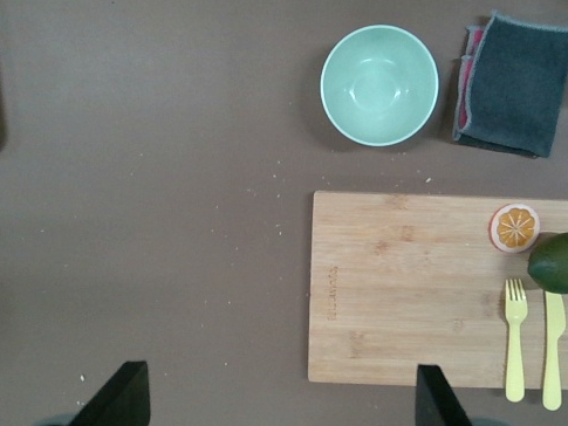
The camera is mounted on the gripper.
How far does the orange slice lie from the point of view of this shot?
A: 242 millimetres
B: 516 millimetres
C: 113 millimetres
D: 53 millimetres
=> B
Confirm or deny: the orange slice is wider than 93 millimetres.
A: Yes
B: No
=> B
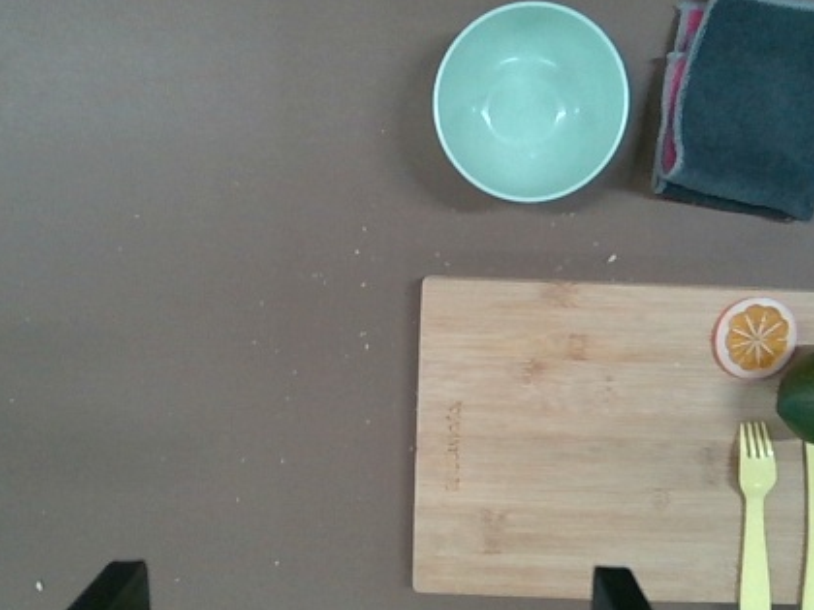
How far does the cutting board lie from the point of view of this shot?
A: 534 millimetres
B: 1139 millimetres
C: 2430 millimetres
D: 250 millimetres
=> A
